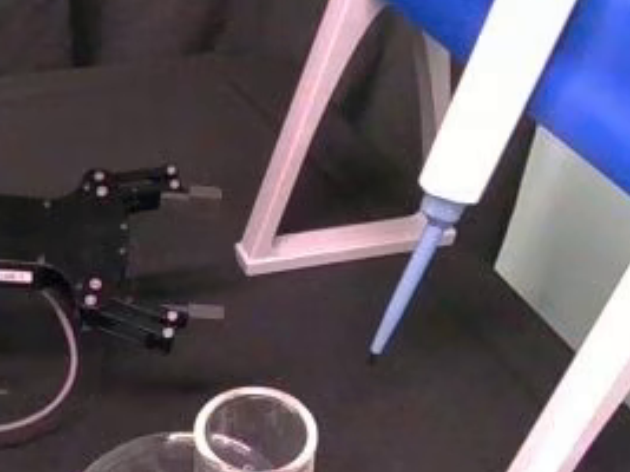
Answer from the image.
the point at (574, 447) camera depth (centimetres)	41
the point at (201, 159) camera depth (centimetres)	78
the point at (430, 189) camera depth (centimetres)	45
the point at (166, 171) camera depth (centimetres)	52
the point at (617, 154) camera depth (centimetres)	40
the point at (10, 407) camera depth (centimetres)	52
